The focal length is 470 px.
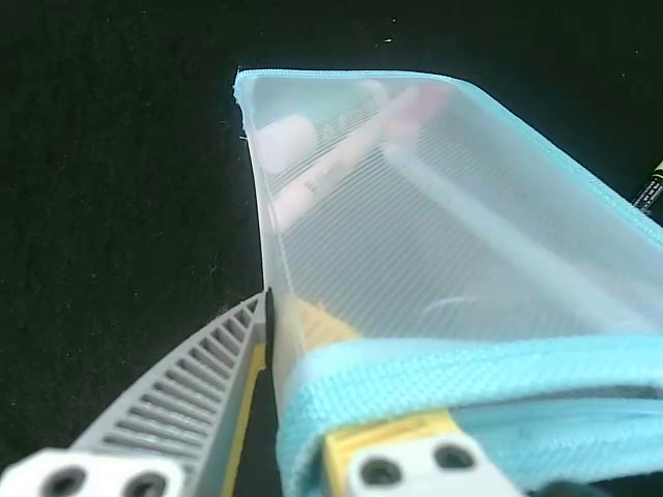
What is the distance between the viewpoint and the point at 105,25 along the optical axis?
0.258 m

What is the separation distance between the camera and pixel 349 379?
8.8cm

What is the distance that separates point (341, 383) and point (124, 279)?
193 millimetres

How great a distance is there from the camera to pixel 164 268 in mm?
250

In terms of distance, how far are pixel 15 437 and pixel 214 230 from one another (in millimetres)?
145

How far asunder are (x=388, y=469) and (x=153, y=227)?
211 mm

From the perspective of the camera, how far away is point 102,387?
243mm

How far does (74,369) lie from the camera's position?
243 mm

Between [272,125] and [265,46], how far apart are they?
54mm

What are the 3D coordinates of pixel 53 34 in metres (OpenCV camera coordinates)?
(-0.144, -0.112, 0.255)

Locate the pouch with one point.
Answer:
[435,268]

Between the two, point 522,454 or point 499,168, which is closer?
point 522,454

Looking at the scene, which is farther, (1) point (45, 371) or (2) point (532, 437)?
(1) point (45, 371)

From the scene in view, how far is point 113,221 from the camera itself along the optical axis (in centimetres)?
25.0

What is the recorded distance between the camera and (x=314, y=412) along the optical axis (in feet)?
0.274

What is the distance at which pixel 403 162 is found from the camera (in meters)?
0.249

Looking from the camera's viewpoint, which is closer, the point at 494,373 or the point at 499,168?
the point at 494,373

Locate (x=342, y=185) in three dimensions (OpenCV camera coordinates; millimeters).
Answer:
(11, -28, 236)
